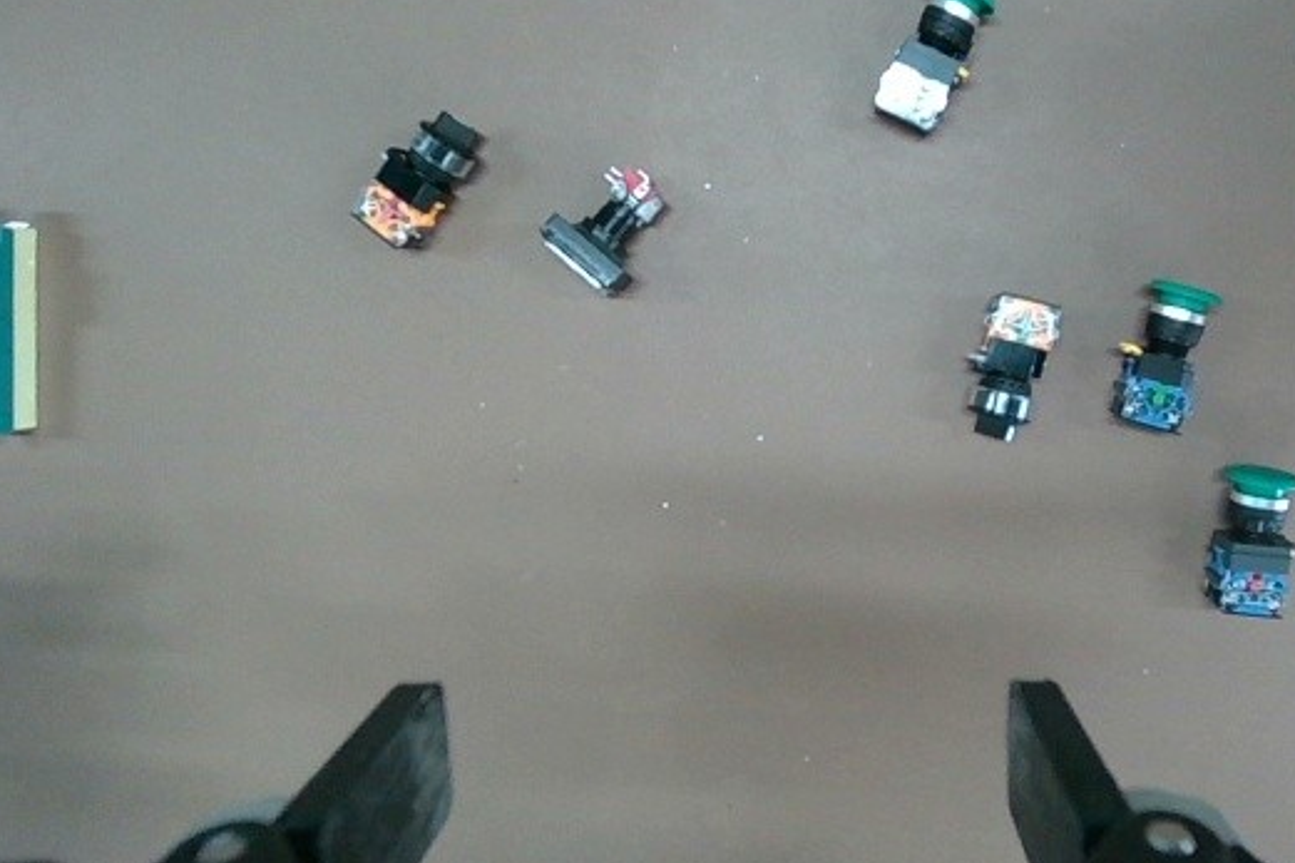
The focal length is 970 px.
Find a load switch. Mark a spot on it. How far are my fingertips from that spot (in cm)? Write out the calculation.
Where the fingertips would meet: at (728, 717), depth ≈ 16.4 cm
Load switch: at (18, 327), depth ≈ 55.1 cm
Ahead = object depth − fingertip depth = 55.1 − 16.4 = 38.7 cm
Right of the fingertips ≈ -43.6 cm
Down from the fingertips ≈ -8.3 cm
Total distance = √(ahead² + right² + down²) = √(38.7² + (-43.6)² + (-8.3)²) = 58.9 cm
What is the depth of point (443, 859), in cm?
57.7
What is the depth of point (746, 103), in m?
0.54
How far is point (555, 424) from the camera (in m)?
0.55
